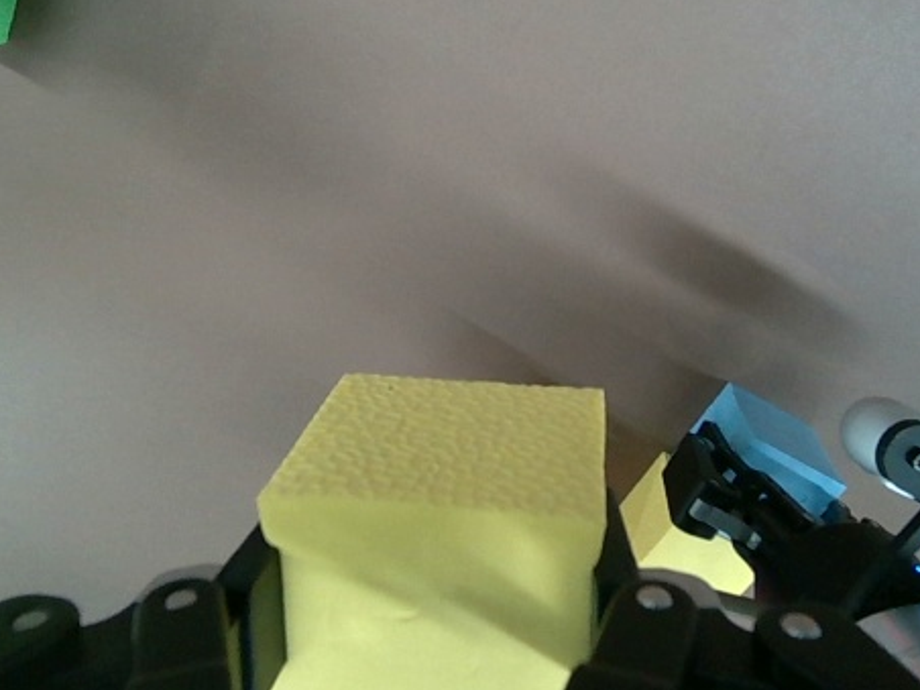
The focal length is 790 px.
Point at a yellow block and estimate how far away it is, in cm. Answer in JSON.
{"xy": [432, 513], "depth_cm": 12.6}
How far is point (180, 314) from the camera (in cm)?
46.6
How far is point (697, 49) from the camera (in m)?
0.39
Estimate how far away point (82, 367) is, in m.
0.49
